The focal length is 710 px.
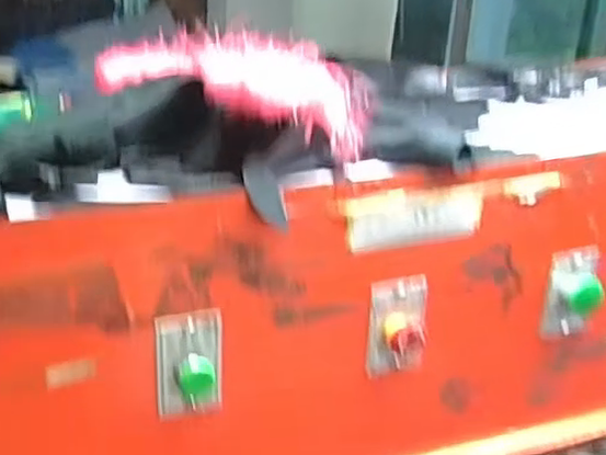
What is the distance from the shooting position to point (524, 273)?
2.547 feet

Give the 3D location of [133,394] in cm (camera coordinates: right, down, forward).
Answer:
(-15.0, 14.8, 60.4)

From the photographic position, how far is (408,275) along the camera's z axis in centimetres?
70.6

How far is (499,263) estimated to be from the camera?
0.759 m

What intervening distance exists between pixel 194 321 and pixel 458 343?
11.89 inches

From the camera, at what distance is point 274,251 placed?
0.621 metres

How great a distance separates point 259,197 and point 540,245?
0.328 meters

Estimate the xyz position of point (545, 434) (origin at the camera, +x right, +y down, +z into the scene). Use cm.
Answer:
(26.5, 23.6, 86.3)

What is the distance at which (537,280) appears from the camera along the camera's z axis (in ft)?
2.595

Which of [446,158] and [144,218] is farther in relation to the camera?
[446,158]

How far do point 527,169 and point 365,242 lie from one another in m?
0.179

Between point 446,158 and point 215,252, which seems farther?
point 446,158

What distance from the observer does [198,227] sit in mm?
582

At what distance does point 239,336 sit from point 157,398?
0.303ft

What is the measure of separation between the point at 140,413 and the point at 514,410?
43.6 cm

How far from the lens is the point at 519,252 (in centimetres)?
76.7

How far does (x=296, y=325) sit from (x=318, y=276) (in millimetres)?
49

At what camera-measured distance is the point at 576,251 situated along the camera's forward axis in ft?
2.633

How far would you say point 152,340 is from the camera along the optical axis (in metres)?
0.592

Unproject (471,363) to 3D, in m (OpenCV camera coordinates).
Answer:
(0.170, 0.144, 0.789)
